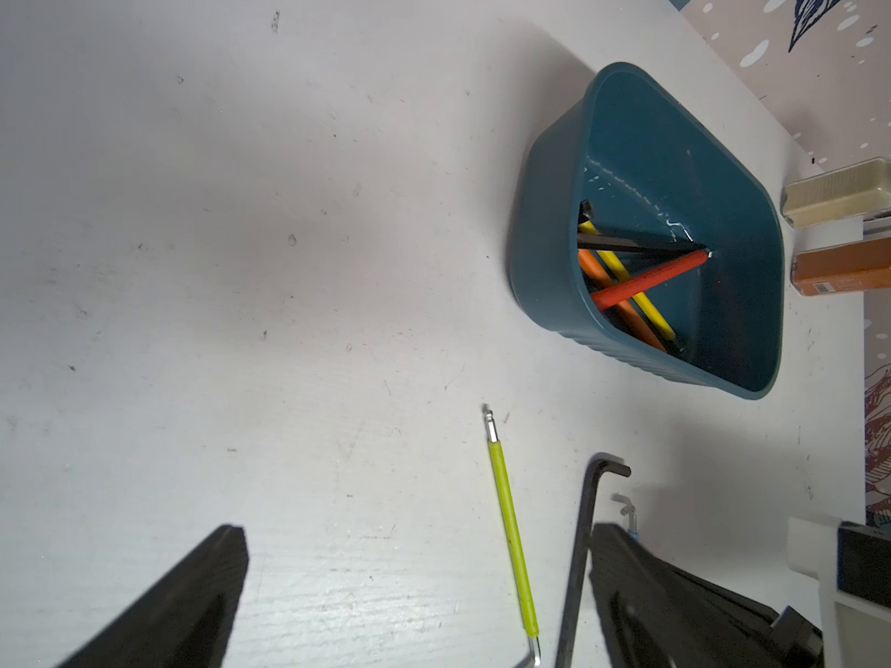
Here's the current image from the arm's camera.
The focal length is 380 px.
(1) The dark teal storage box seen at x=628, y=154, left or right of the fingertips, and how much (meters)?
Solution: 0.157 meters to the right, approximately.
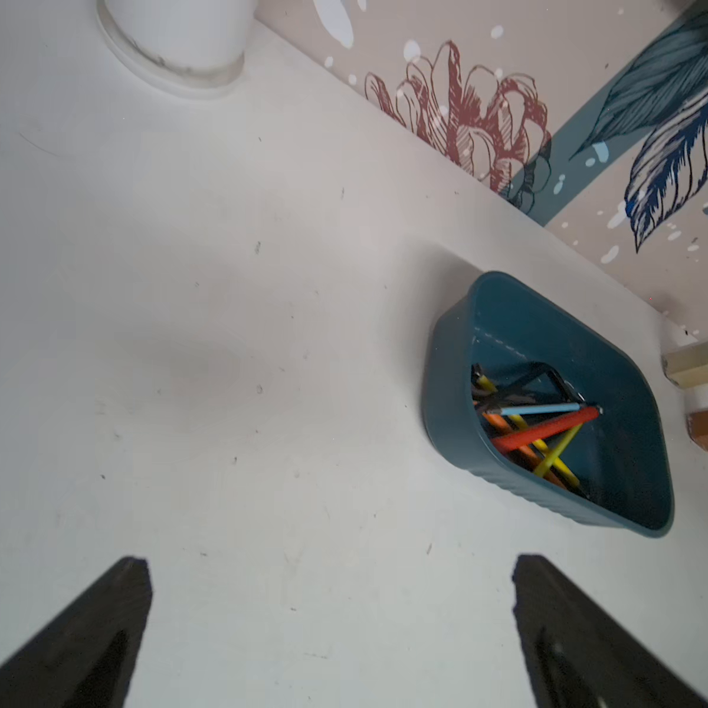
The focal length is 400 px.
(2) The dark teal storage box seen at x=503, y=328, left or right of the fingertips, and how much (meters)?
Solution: 0.165 meters to the right, approximately.
